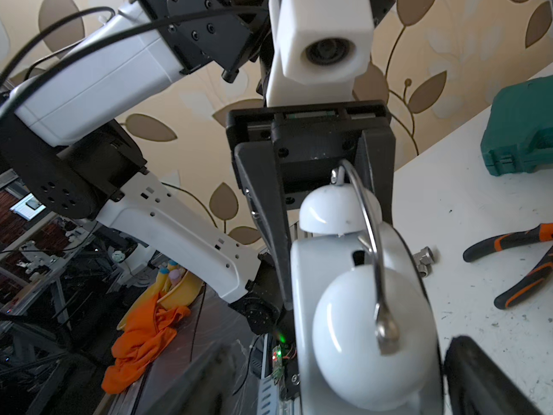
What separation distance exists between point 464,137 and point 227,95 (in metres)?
0.52

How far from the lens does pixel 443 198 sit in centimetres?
47.1

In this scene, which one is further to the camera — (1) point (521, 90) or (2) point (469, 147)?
(2) point (469, 147)

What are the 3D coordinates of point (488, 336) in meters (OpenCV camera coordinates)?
(0.243, 0.140, 0.292)

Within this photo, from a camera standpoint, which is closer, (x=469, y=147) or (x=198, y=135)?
(x=469, y=147)

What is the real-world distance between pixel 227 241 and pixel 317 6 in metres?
0.39

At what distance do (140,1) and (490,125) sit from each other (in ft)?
1.69

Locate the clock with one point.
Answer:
(362, 342)

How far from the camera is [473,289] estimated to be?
0.34m

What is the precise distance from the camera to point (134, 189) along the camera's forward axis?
402mm

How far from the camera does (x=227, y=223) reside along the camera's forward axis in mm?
824

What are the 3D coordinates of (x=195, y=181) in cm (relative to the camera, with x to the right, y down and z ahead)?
(-19.1, -6.2, 77.0)

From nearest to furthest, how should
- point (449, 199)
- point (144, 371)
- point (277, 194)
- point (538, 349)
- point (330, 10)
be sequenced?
point (330, 10) → point (277, 194) → point (538, 349) → point (449, 199) → point (144, 371)

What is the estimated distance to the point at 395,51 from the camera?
0.58m

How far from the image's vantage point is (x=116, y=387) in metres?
0.81

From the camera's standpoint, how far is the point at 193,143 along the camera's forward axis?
28.44 inches

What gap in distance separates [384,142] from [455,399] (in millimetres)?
125

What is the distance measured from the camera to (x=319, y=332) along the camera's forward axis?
0.09 metres
